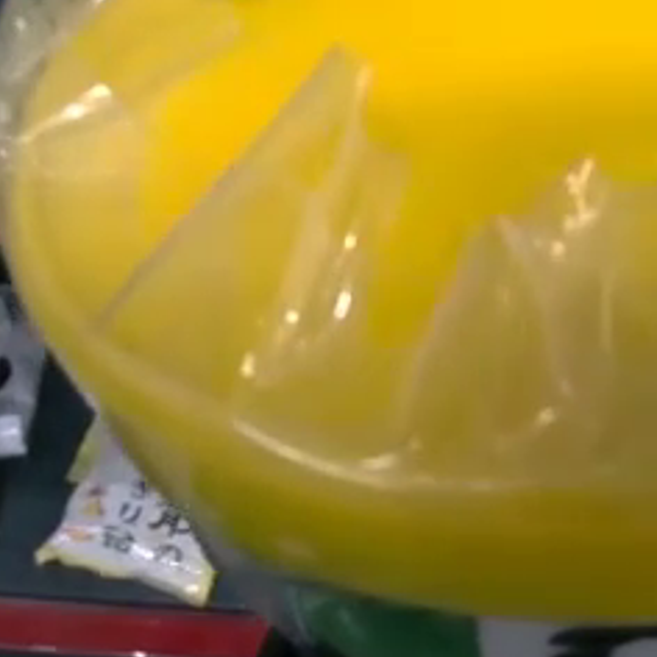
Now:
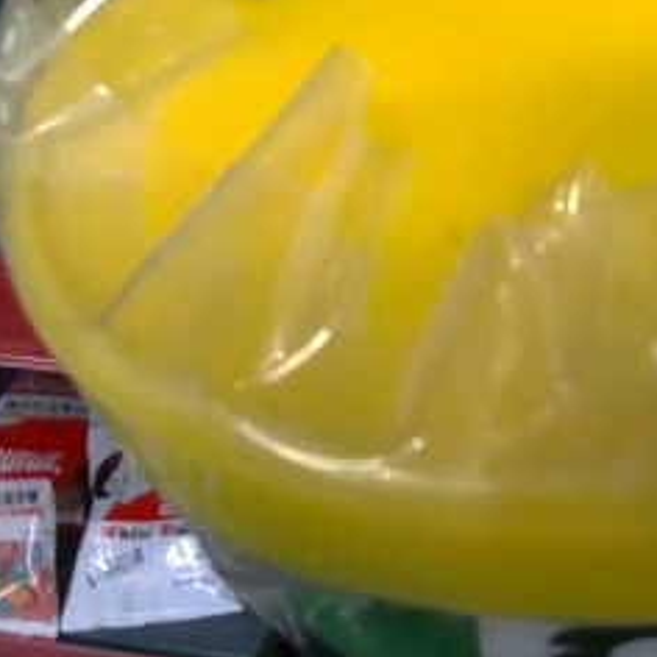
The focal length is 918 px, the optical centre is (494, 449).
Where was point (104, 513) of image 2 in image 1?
out of view
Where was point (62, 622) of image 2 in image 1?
out of view
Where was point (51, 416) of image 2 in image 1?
out of view
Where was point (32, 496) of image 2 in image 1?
out of view
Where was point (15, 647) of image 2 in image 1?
out of view
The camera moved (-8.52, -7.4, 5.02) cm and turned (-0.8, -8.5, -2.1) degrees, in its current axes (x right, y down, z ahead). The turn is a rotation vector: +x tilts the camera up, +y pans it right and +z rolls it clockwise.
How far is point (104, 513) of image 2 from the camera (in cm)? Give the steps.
In image 1: out of view, so can't triangulate
Estimated depth: about 69.1 cm
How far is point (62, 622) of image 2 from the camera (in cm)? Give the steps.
In image 1: out of view, so can't triangulate
Estimated depth: about 68.3 cm
